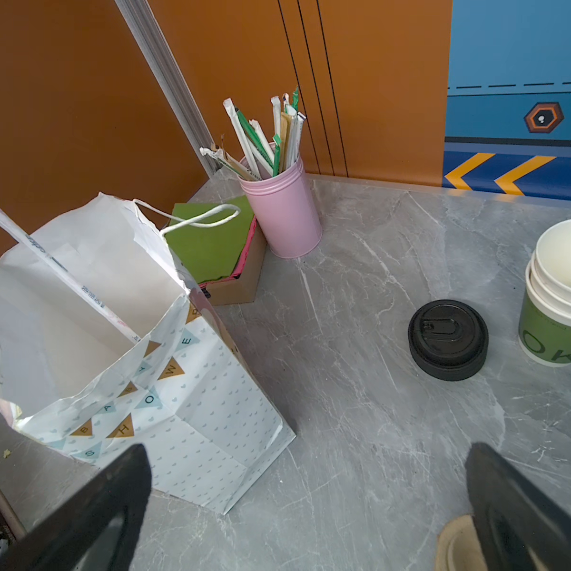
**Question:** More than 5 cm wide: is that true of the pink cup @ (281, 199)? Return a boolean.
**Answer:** true

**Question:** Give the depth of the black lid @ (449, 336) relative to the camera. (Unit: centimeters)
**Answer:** The black lid @ (449, 336) sits 37.2 cm from the camera.

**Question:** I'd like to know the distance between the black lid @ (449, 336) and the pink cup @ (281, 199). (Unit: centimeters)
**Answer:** The Euclidean distance from the black lid @ (449, 336) to the pink cup @ (281, 199) measures 29.6 cm.

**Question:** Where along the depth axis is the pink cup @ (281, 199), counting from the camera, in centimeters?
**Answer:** The pink cup @ (281, 199) is at a depth of 49.3 cm.

